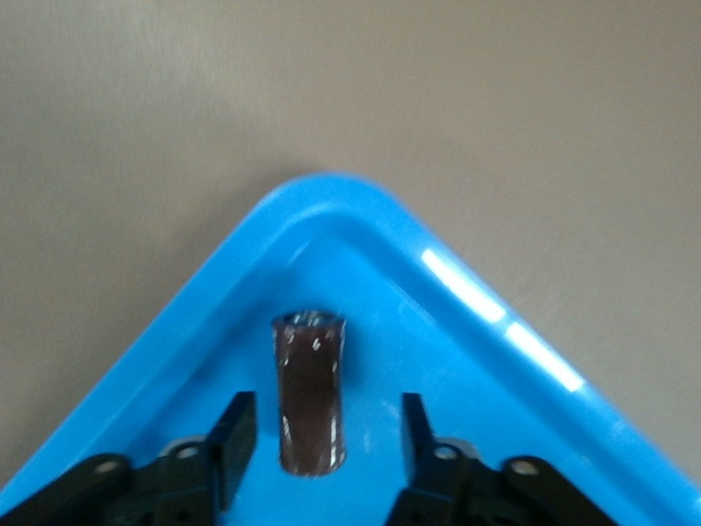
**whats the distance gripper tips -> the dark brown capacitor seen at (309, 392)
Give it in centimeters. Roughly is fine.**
2 cm

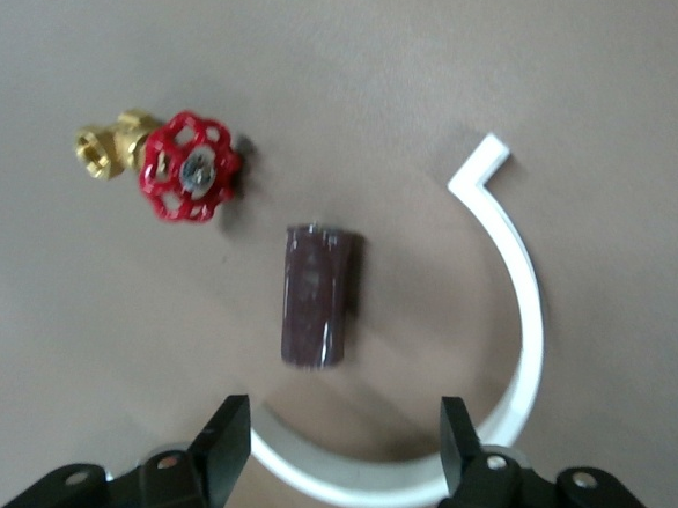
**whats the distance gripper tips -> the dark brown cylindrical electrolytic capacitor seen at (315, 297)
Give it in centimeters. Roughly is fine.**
6 cm

